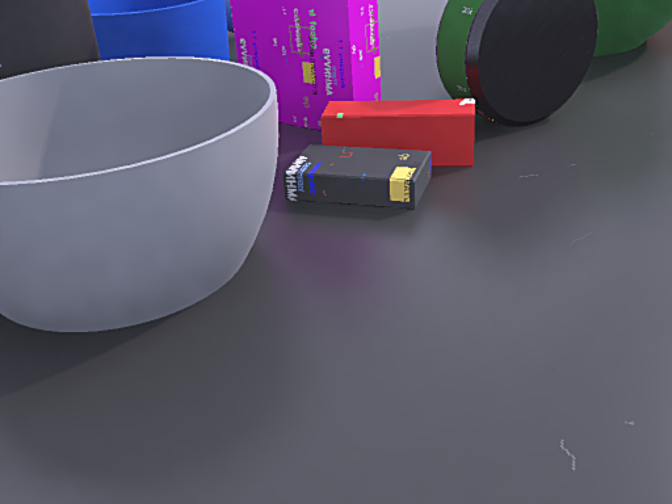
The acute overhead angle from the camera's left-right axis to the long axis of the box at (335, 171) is 18°.
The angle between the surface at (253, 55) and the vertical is 0°.
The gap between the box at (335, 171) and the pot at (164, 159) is 0.02 meters.
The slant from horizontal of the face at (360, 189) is 90°.
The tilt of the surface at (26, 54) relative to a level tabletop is 90°.
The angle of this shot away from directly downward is 61°.
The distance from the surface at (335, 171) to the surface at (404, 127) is 0.05 meters.
